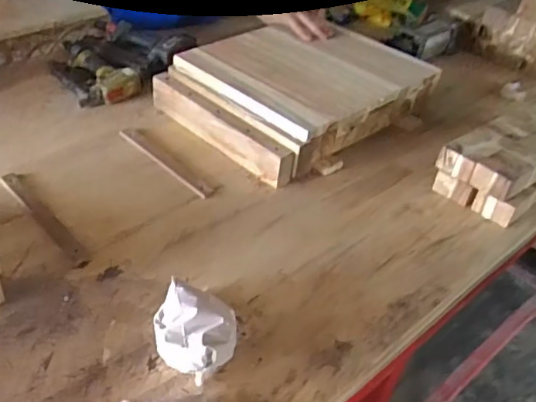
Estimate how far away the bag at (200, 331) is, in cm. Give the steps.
Endpoints: (153, 317), (233, 355)
Real span ≈ 10.9 cm
Apparent span = √((233 − 153)² + (355 − 317)²) = 89 px
Focal length ≈ 560 px
Depth = focal length × real span / apparent span = 560 × 10.9 / 89 = 68.6 cm
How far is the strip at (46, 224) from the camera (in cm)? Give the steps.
Endpoints: (6, 174), (87, 263)
Real span ≈ 18.9 cm
Apparent span = √((87 − 6)² + (263 − 174)²) = 120 px
Depth = focal length × real span / apparent span = 560 × 18.9 / 120 = 88.2 cm
